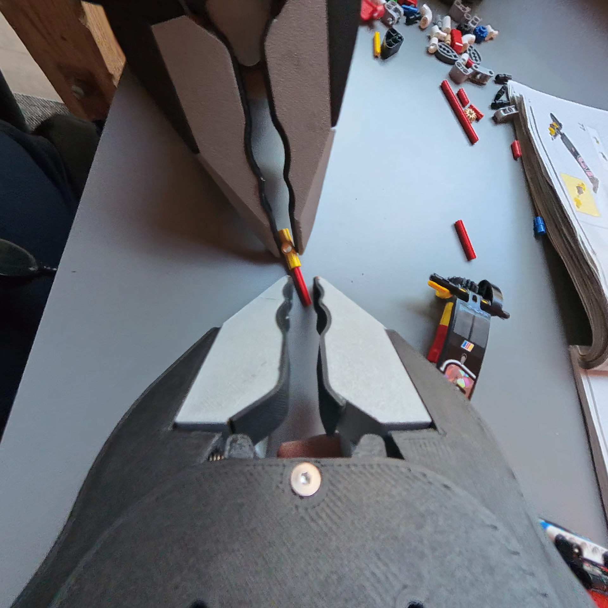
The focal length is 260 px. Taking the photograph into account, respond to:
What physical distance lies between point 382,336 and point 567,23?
496 mm

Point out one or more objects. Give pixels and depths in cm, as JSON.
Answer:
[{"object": "connector", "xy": [288, 248], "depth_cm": 15.0}, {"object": "red axle", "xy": [301, 286], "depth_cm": 15.3}]

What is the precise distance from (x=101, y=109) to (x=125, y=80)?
917 mm

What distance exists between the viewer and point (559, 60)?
280 millimetres

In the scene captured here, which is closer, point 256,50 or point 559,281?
point 256,50

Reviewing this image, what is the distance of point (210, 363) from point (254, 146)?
6.12 inches

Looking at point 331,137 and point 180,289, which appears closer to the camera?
point 331,137

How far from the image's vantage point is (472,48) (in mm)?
244

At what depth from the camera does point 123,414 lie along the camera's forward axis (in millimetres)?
121

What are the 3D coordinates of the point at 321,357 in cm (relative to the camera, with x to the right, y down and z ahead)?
(0.6, 1.8, 8.5)

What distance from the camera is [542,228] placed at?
0.205 m

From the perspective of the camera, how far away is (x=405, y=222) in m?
0.185

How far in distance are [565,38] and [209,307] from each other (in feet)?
1.618

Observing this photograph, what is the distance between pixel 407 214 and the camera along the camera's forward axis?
0.187 meters

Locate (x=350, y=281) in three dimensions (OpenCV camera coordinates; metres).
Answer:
(0.030, -0.015, 0.164)

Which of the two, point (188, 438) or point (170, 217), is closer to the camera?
point (188, 438)

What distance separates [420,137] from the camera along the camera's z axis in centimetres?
20.8

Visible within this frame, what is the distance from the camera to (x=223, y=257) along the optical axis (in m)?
0.150
